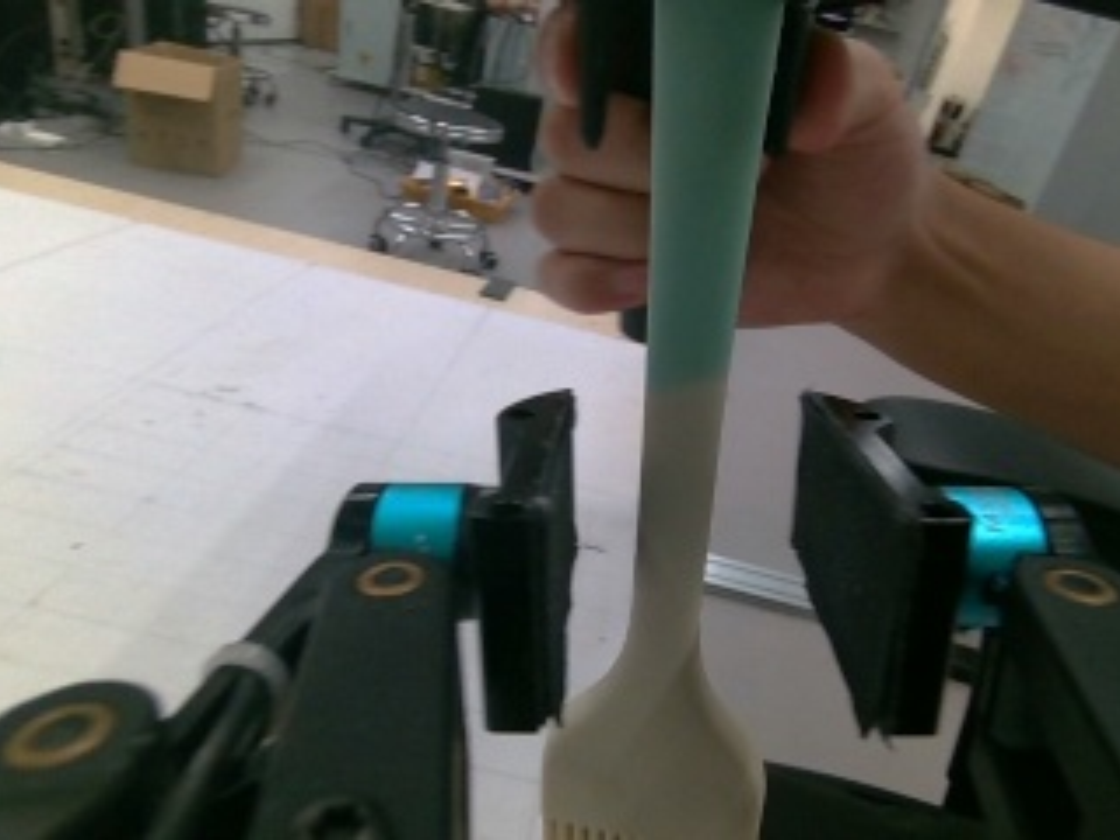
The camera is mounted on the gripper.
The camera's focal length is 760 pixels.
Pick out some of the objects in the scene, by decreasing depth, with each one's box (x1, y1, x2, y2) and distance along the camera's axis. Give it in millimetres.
1. brown cardboard box: [399, 178, 514, 224], 2788 mm
2. brown cardboard box: [112, 42, 242, 175], 2510 mm
3. rolling stool: [368, 98, 504, 273], 2054 mm

